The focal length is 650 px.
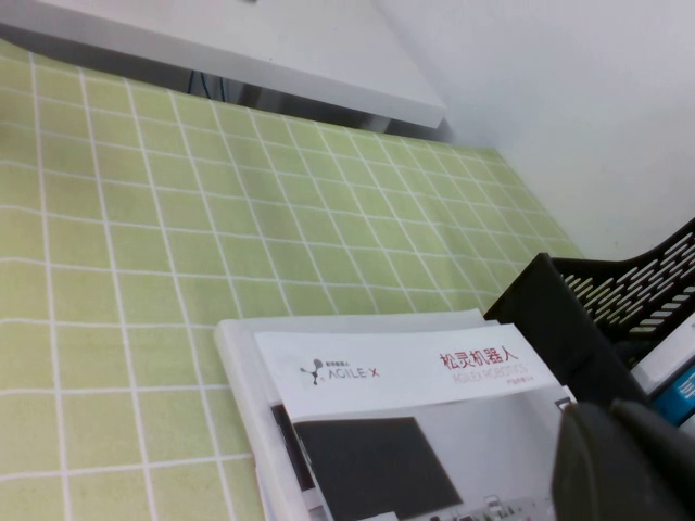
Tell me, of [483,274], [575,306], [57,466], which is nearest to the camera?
[57,466]

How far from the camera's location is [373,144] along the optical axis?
0.70 m

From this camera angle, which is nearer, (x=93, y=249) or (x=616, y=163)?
(x=93, y=249)

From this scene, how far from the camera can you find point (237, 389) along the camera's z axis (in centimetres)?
36.5

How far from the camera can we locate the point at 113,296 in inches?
15.82

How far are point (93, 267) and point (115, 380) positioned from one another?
0.08m

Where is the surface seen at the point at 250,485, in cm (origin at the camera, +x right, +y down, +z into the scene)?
(-4.8, 11.8, 35.7)

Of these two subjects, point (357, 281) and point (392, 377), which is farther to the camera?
point (357, 281)

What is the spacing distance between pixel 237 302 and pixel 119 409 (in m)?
0.12

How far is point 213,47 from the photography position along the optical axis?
2.215 ft

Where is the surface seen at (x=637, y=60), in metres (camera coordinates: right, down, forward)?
(0.312, -0.217, 0.689)

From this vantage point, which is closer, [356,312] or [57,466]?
[57,466]

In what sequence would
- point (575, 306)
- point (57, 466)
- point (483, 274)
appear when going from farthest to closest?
point (483, 274)
point (575, 306)
point (57, 466)

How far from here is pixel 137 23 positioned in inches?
25.12

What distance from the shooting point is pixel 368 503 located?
31.0 cm

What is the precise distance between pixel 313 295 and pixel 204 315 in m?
0.09

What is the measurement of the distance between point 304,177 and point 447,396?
11.15 inches

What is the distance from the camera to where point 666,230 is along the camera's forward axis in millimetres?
678

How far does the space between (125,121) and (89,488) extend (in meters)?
0.31

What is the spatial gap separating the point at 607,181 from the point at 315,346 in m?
0.51

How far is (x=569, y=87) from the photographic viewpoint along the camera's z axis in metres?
0.76

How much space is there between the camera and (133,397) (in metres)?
0.36

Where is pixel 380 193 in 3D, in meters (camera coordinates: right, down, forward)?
(0.041, -0.073, 0.638)
